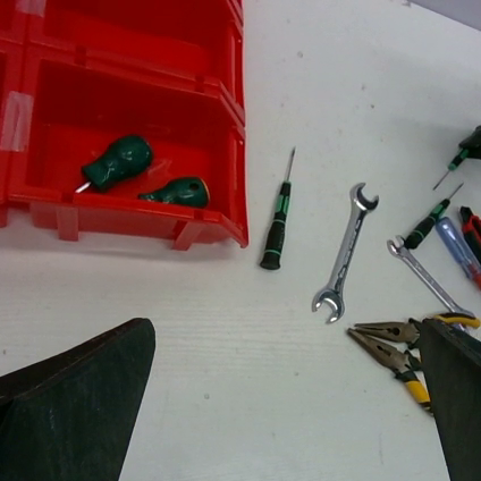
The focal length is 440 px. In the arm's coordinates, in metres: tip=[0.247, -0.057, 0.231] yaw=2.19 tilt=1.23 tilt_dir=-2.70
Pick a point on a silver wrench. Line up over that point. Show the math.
Silver wrench: pixel (398, 250)
Where the gripper would land: (165, 381)
Offset right in the picture ≈ 0.243 m
Offset up in the picture ≈ 0.153 m
Picture right, in the arm's axes = (cos(yaw), sin(yaw)) = (cos(2.19), sin(2.19)) = (-0.580, 0.814)
Picture up, in the arm's axes = (-sin(yaw), cos(yaw)) = (-0.814, -0.580)
Move = offset right · picture right + offset up · picture up = 0.243 · (-0.580, 0.814) + 0.153 · (-0.814, -0.580) = (-0.265, 0.109) m
Goal = tip + move = (0.247, -0.057) + (-0.265, 0.109) = (-0.018, 0.052) m
Distance to move = √((-0.265)² + 0.109²) = 0.287 m
Lined up before the move (within 0.02 m)? 0.287 ≥ 0.02, so no
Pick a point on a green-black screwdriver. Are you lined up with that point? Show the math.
Green-black screwdriver: pixel (275, 238)
Where the gripper would land: (165, 381)
Offset right in the picture ≈ 0.088 m
Offset up in the picture ≈ 0.136 m
Picture right, in the arm's axes = (cos(yaw), sin(yaw)) = (cos(2.19), sin(2.19)) = (-0.580, 0.814)
Picture up, in the arm's axes = (-sin(yaw), cos(yaw)) = (-0.814, -0.580)
Move = offset right · picture right + offset up · picture up = 0.088 · (-0.580, 0.814) + 0.136 · (-0.814, -0.580) = (-0.162, -0.007) m
Goal = tip + move = (0.247, -0.057) + (-0.162, -0.007) = (0.085, -0.064) m
Distance to move = √((-0.162)² + (-0.007)²) = 0.162 m
Lined up (within 0.02 m)? 0.162 ≥ 0.02, so no
